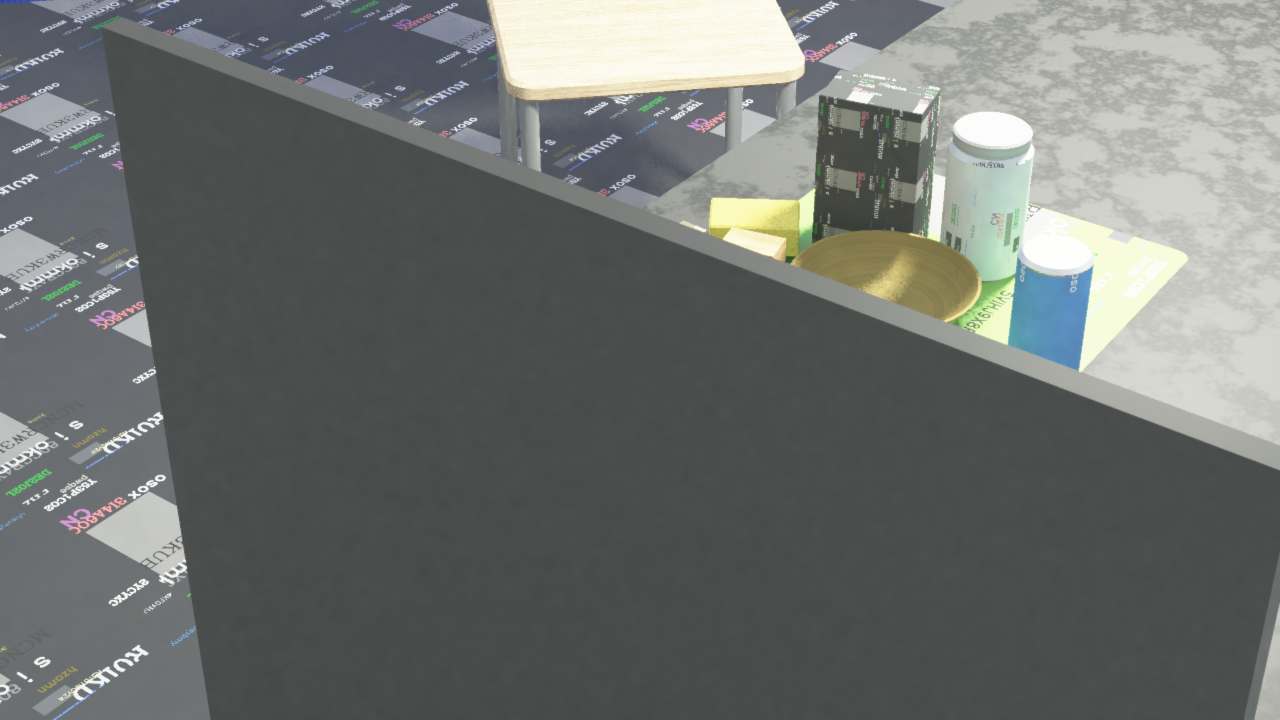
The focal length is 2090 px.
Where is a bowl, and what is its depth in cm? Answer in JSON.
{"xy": [898, 270], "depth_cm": 200.4}
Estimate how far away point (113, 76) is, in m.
1.501
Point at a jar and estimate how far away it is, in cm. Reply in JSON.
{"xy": [987, 191], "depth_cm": 194.3}
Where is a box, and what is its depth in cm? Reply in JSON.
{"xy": [874, 155], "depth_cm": 198.6}
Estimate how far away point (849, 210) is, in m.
2.029
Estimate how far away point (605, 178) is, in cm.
370.0
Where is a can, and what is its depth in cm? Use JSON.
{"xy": [1051, 298], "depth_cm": 180.4}
